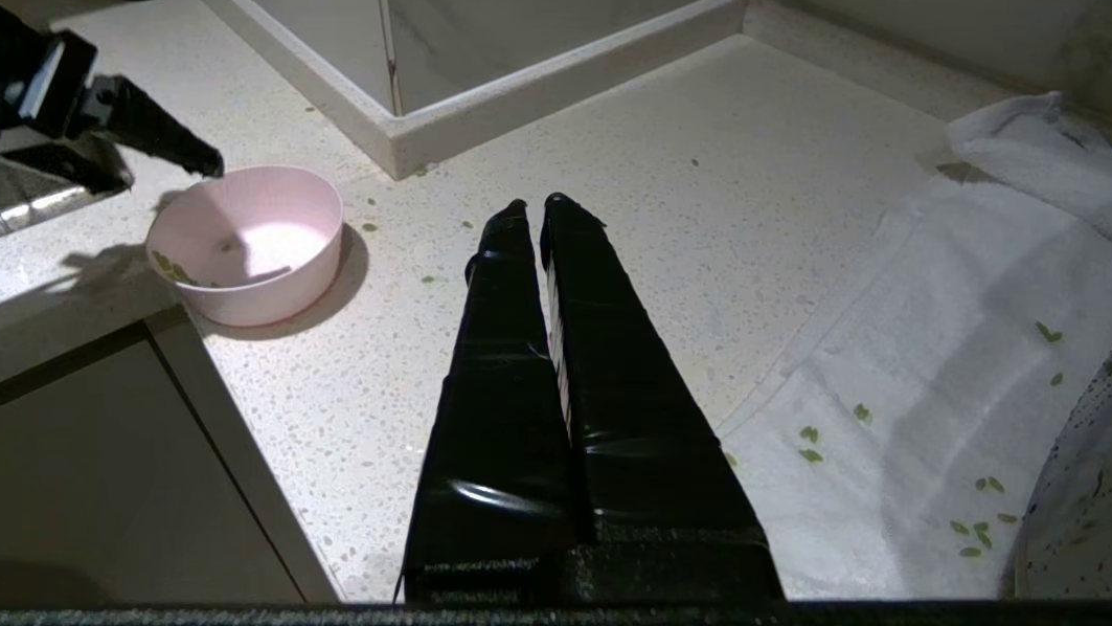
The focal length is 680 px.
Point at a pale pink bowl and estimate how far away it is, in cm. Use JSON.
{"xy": [246, 231], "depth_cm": 48.1}
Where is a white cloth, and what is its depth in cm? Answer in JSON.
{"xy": [921, 347], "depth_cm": 39.0}
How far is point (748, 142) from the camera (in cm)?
54.9
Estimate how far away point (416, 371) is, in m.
0.392
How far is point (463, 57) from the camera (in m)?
0.517
